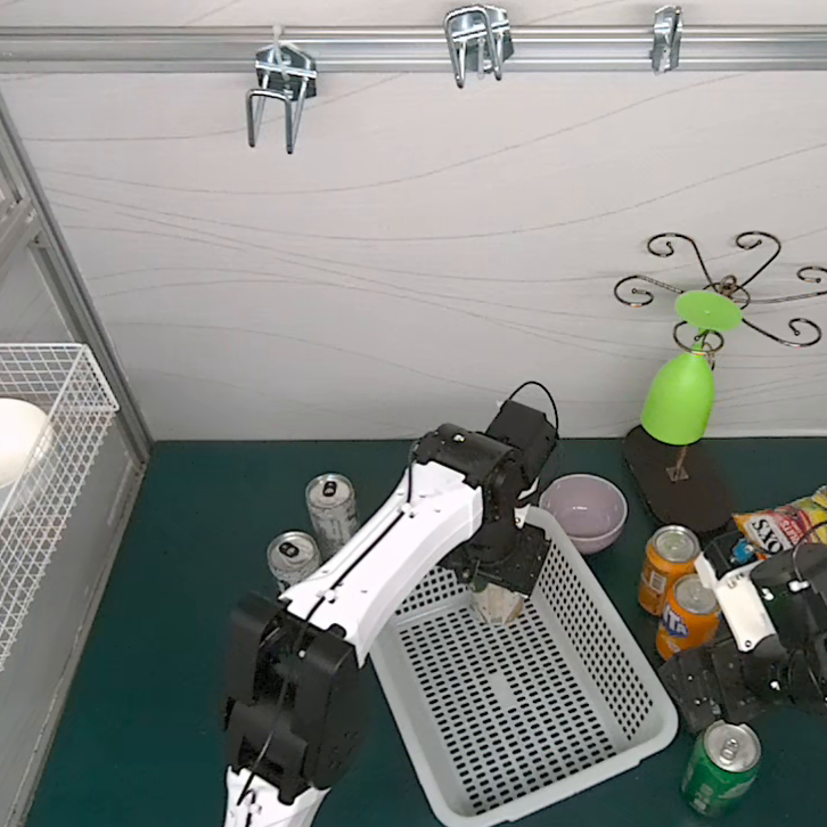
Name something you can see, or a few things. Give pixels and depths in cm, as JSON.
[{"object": "white perforated plastic basket", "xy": [514, 704], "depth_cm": 96.7}, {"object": "green soda can", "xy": [722, 766], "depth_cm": 81.2}, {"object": "orange Schweppes can", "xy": [686, 624], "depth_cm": 93.8}, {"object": "orange Fanta can", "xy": [671, 550], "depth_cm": 99.0}, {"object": "Fox's fruits candy bag", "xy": [816, 520], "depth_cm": 111.7}, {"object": "pink ceramic cup", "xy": [594, 510], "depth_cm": 113.0}]
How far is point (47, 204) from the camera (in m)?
0.965
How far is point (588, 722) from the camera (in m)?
0.953
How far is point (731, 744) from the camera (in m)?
0.823
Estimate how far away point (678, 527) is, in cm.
99.6
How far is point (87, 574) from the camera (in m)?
1.078
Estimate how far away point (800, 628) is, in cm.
58.3
